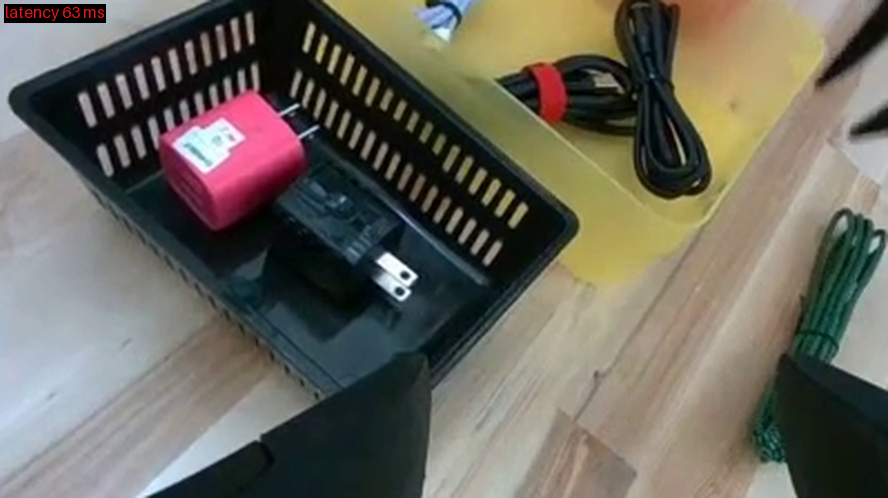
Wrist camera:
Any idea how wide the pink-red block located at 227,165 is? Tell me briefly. roughly 0.047 meters
